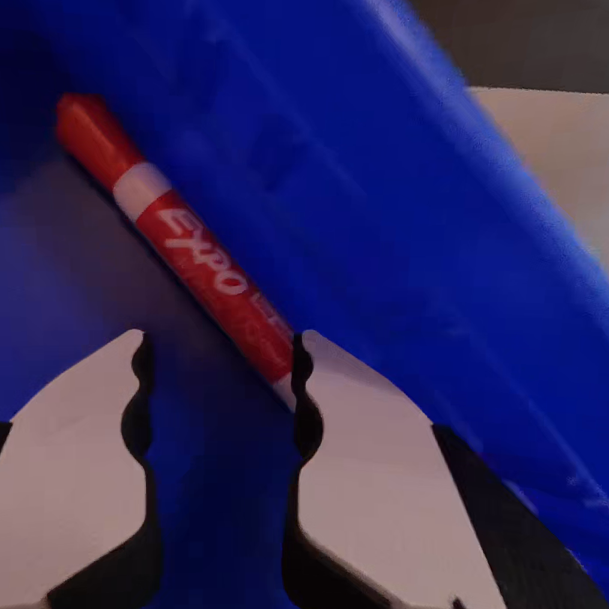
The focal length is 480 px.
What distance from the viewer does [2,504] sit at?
0.214 feet

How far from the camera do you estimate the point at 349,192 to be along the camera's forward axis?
0.322 ft

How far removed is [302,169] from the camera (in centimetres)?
10.3

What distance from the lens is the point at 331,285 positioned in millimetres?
126

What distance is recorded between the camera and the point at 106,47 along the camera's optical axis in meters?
0.12

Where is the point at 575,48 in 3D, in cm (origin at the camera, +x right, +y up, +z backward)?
(9.6, 9.2, -21.7)

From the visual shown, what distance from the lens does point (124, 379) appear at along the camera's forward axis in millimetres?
98

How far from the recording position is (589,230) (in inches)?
8.33

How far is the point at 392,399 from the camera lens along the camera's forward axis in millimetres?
103

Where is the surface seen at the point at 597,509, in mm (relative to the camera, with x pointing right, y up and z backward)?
(60, -45, -110)

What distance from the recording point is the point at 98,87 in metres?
0.14

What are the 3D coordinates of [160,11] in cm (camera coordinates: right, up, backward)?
(-3.0, 5.7, -10.1)
